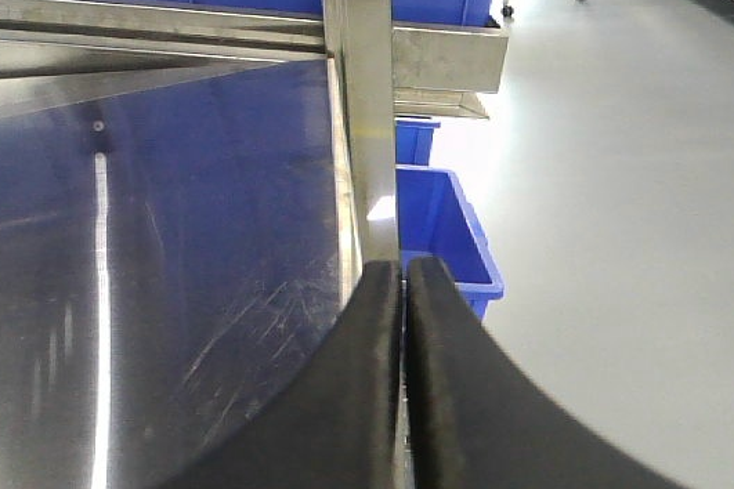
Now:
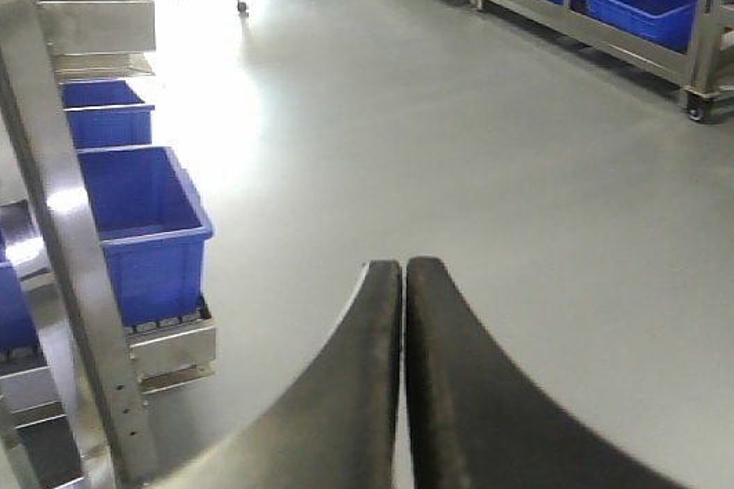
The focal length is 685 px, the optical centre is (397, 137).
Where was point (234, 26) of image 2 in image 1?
hidden
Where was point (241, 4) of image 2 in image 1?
[506, 8]
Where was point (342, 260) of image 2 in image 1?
[611, 328]
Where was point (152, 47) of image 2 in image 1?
[495, 89]
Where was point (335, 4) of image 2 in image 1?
[607, 18]
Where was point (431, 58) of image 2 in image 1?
[723, 95]
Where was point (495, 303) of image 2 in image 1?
out of view
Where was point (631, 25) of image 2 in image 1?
out of view
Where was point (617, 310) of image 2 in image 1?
out of view
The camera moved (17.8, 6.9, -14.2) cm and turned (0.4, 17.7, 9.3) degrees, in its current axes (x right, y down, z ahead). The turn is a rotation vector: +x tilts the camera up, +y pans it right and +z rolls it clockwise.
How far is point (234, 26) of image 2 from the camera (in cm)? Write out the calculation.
Match in image 1: hidden, so can't triangulate
Depth by eye ≈ 322.6 cm
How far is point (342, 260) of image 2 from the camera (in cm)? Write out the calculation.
Match in image 1: (611, 328)
Lens distortion: small
Corrected for the turn = (611, 328) rotated by (-0.4, -17.7, -9.3) degrees = (420, 305)
Parallax in x = 420 − 342 = 78 px
Pixels from centre = 420 − 397 = 23 px
Depth = (focal length × move right − pixels from centre × move ahead) ÷ parallax = (685 × 17.8 − 23 × (-14.2)) ÷ 78 = (12193 − (-326.6)) ÷ 78 = 12519.6 ÷ 78 = 160.5 cm
